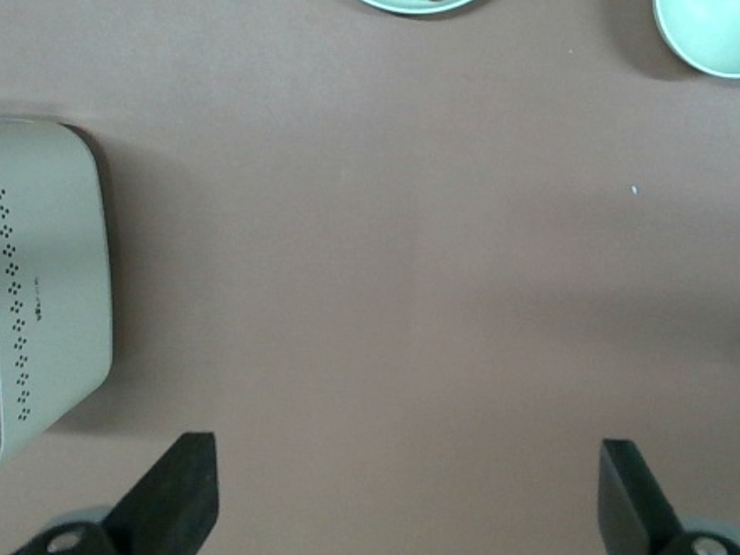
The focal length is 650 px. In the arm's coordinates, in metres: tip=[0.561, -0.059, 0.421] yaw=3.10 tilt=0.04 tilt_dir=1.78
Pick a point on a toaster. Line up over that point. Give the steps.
Toaster: pixel (10, 314)
Where the gripper would land: (433, 235)
Error right in the picture ≈ -0.288 m
Error up in the picture ≈ -0.028 m
Picture right, in the arm's axes = (cos(yaw), sin(yaw)) = (cos(3.10), sin(3.10)) = (-0.999, 0.042)
Picture up, in the arm's axes = (-sin(yaw), cos(yaw)) = (-0.042, -0.999)
Move = error right × picture right + error up × picture up = -0.288 × (-0.999, 0.042) + (-0.028) × (-0.042, -0.999) = (0.289, 0.016) m
Target = tip + move = (0.561, -0.059) + (0.289, 0.016) = (0.850, -0.043) m
Distance to move = √(0.289² + 0.016²) = 0.289 m
Lined up before the move (within 0.02 m)? 0.289 ≥ 0.02, so no
